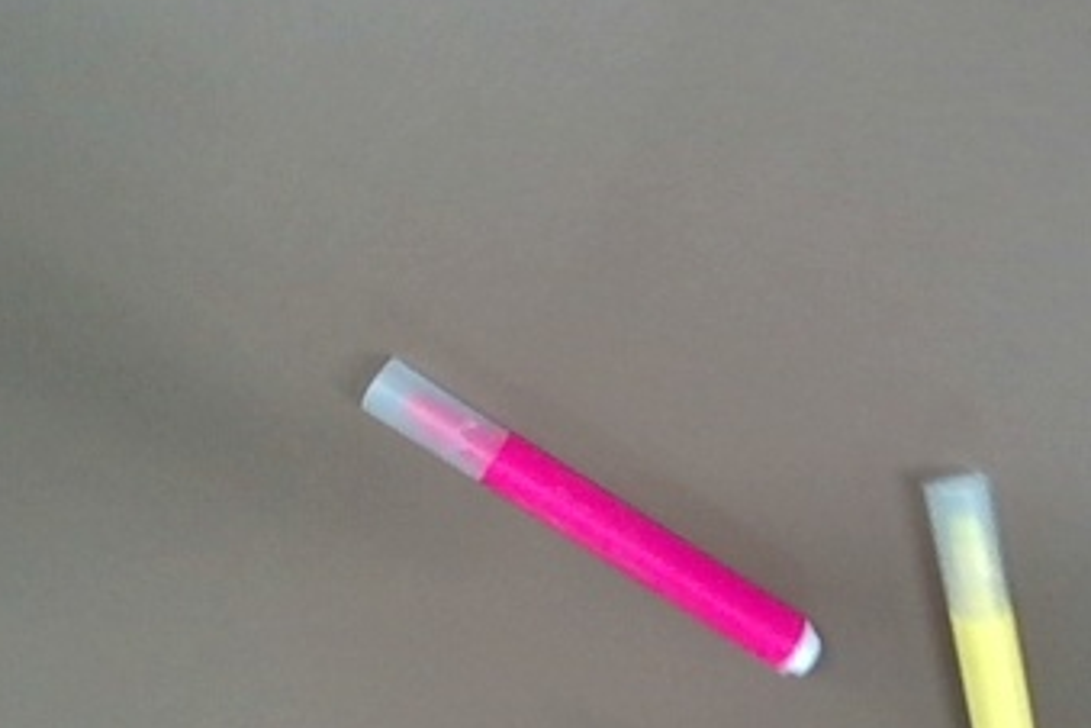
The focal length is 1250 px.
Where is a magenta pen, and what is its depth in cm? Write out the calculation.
Location: (593, 523)
Edge pixels: (368, 376), (814, 658)
Apparent span = sqrt((814 - 368)^2 + (658 - 376)^2) = 528 px
Actual span: about 13.4 cm
Distance = focal length * actual span / apparent span = 1250 * 13.4 / 528 = 31.7 cm
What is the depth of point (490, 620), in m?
0.33
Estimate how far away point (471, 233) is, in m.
0.31
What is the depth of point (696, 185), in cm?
30.0
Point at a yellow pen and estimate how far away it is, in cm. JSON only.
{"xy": [999, 713], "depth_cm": 32.2}
